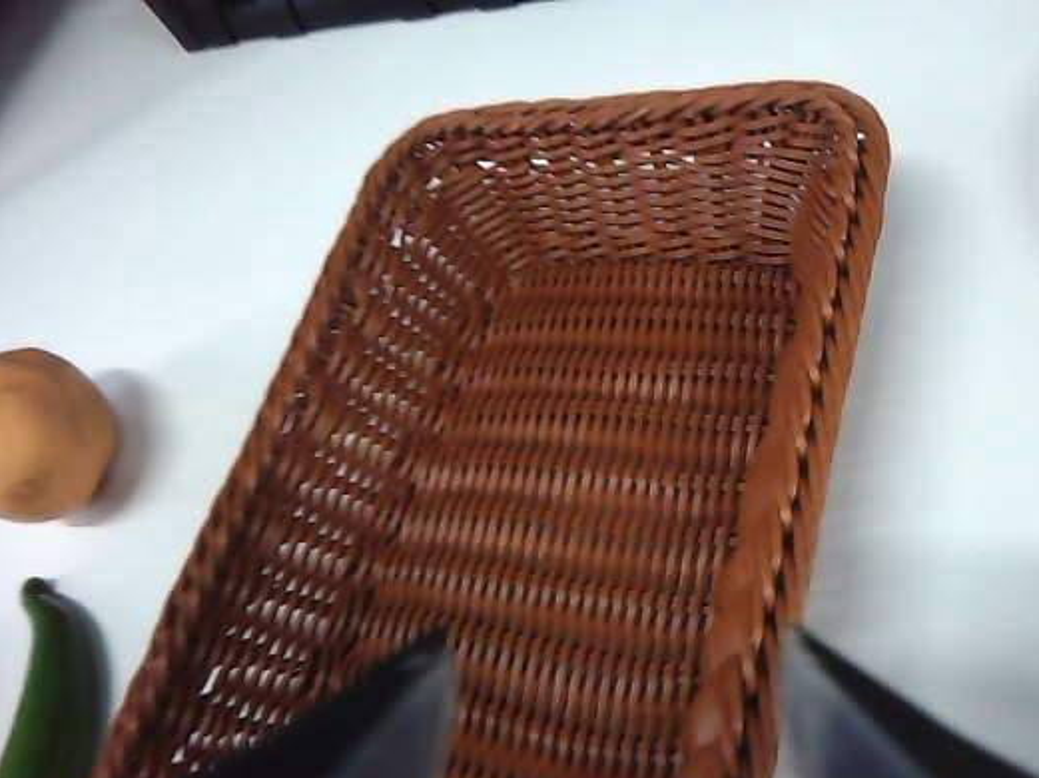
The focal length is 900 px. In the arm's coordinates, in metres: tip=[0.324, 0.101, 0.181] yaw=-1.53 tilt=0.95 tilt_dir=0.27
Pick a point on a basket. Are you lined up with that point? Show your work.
Basket: at (782, 459)
Where the gripper would land if lowered straight down: (717, 770)
Offset right in the picture ≈ 0.021 m
Offset up in the picture ≈ 0.075 m
Picture right, in the arm's axes = (cos(yaw), sin(yaw)) = (cos(-1.53), sin(-1.53)) = (0.041, -0.999)
Picture up, in the arm's axes = (-sin(yaw), cos(yaw)) = (0.999, 0.041)
Move = offset right × picture right + offset up × picture up = 0.021 × (0.041, -0.999) + 0.075 × (0.999, 0.041) = (0.076, -0.018) m
Goal = tip + move = (0.324, 0.101) + (0.076, -0.018) = (0.400, 0.083) m
Length of the move = √(0.076² + (-0.018)²) = 0.078 m
Lined up (within 0.02 m)? 0.078 ≥ 0.02, so no
